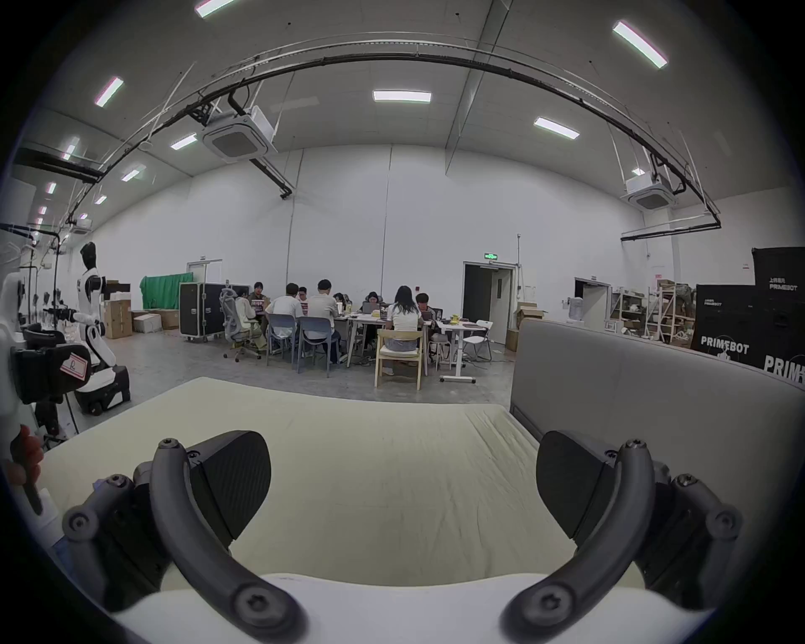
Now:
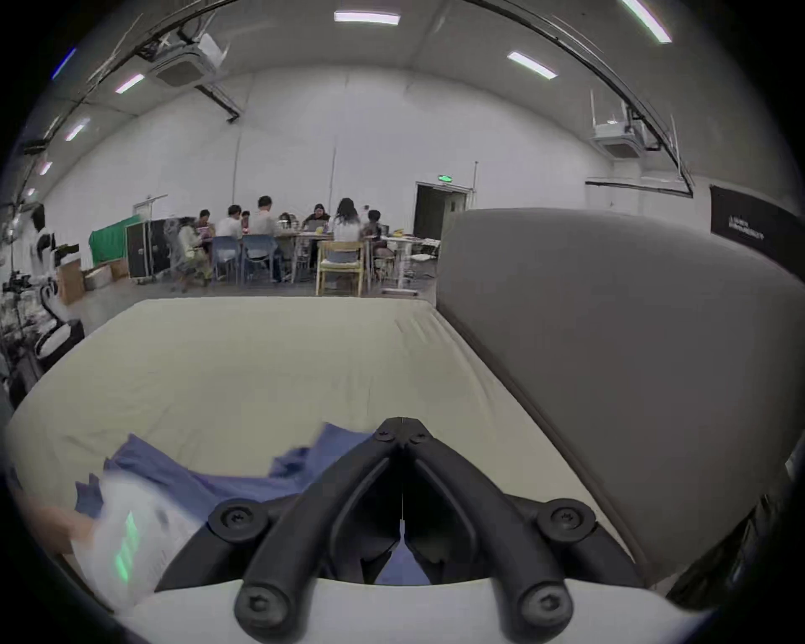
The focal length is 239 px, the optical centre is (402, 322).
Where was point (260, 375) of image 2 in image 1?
[363, 506]
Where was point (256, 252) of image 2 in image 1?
[314, 334]
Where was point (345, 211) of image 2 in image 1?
[403, 300]
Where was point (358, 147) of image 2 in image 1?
[407, 228]
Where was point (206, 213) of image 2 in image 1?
[260, 284]
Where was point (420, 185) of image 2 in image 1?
[468, 264]
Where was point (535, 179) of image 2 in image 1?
[575, 245]
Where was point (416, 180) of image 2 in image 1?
[464, 260]
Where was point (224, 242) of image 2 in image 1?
[281, 320]
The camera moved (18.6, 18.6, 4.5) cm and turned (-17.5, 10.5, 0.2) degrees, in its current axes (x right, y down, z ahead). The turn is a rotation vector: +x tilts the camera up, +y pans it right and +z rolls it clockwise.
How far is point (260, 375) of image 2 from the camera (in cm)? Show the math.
Same point in image 1: (363, 506)
Lens distortion: too large to triangulate
Depth by eye: about 59.2 cm
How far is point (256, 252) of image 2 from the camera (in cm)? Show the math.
Same point in image 1: (314, 334)
Lens distortion: too large to triangulate
Depth by eye: about 265.6 cm
